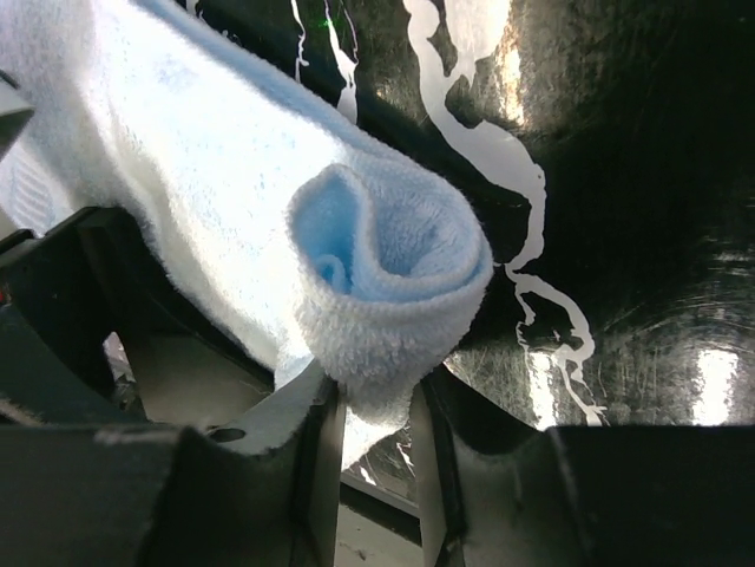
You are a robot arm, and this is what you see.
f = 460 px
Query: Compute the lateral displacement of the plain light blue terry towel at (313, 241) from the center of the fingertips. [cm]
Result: left: 1.3
